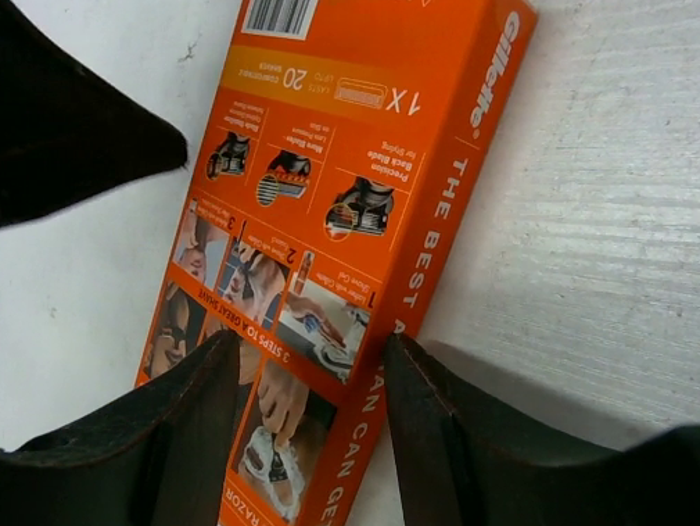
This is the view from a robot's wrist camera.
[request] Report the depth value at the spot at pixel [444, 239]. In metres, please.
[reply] 0.151 metres
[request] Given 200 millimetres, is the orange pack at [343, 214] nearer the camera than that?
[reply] yes
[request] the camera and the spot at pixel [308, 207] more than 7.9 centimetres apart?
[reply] yes
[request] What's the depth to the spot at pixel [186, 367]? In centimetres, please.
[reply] 11.2 centimetres
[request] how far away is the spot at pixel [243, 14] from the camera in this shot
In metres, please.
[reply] 0.185 metres
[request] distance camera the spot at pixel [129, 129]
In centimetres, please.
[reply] 19.5 centimetres
